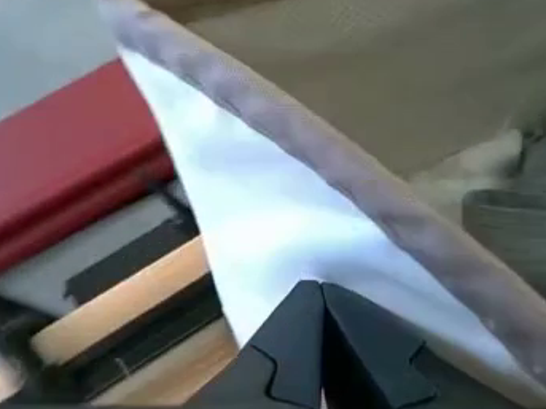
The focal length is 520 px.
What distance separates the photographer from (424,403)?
5.8 cm

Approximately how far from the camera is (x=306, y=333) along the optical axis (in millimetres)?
78

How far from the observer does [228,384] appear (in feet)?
0.204

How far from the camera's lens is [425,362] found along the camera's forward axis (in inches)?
2.70

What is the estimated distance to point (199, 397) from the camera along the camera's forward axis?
6.0 cm

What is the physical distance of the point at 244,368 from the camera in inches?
2.61

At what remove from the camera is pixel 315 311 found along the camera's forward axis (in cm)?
8.8
